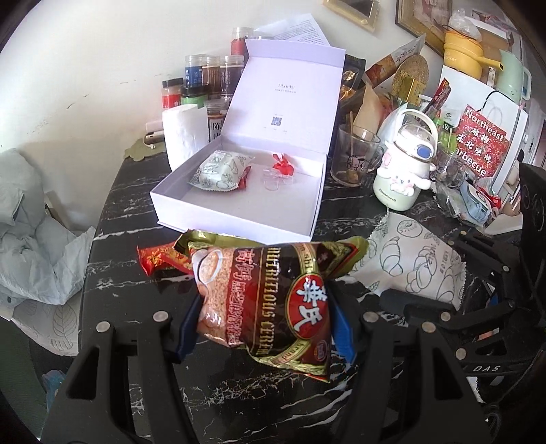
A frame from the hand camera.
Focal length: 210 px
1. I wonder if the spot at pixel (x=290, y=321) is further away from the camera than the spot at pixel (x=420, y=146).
No.
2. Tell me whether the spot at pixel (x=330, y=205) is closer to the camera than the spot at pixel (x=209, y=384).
No.
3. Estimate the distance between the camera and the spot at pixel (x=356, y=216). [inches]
13.4
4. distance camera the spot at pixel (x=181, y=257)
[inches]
8.7
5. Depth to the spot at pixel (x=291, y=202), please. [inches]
13.7
